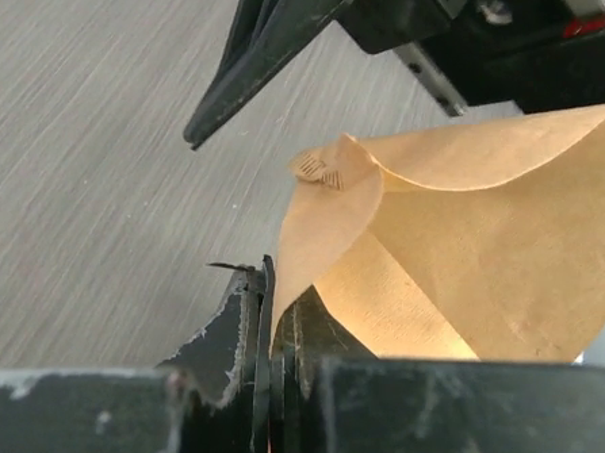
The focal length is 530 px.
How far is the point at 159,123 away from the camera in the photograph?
581mm

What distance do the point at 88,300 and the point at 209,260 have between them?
0.119 meters

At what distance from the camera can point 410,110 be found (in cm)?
69.7

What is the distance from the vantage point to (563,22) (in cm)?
16.2

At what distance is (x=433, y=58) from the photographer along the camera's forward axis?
0.212m

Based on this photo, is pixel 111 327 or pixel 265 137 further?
pixel 265 137

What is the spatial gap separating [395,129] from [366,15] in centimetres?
48.9

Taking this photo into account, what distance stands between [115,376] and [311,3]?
5.45 inches

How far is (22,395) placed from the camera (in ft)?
0.107

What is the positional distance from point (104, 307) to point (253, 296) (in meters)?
0.408

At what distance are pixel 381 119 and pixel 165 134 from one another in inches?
10.64

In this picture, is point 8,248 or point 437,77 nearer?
point 437,77

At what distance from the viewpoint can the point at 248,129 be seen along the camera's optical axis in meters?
0.610

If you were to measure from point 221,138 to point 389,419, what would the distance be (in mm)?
581

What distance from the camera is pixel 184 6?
666mm

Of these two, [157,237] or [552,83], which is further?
[157,237]

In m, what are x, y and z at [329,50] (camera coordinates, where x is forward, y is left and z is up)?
(0.702, -0.036, 0.234)

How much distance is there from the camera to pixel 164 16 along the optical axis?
64.9cm

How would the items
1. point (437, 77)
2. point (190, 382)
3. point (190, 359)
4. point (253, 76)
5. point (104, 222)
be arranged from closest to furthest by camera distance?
point (190, 382) → point (190, 359) → point (253, 76) → point (437, 77) → point (104, 222)

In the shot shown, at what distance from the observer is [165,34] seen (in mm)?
637

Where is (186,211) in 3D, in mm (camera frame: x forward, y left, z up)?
(545, 120, 15)

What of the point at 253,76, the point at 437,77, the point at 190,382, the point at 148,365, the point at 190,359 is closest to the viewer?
the point at 190,382

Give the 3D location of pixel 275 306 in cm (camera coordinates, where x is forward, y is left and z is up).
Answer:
(10.8, 0.6, -1.6)
